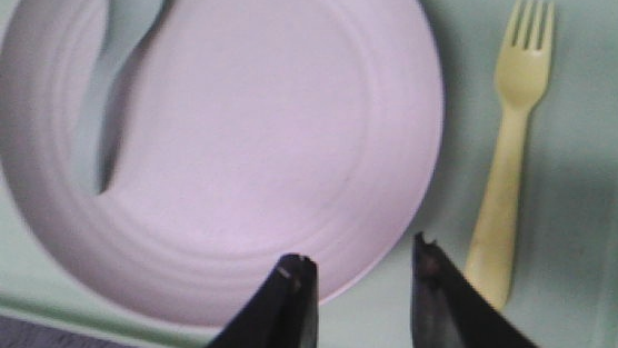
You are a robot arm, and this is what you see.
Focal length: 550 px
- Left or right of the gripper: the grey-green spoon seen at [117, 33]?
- left
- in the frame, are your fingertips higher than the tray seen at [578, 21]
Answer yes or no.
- no
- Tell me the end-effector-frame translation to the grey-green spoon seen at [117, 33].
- 127 millimetres left; 23 millimetres up; 190 millimetres forward
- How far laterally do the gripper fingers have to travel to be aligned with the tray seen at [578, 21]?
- 109 millimetres right
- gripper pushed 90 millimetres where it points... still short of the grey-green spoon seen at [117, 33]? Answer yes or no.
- yes
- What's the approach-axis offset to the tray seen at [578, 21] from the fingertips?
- 183 millimetres
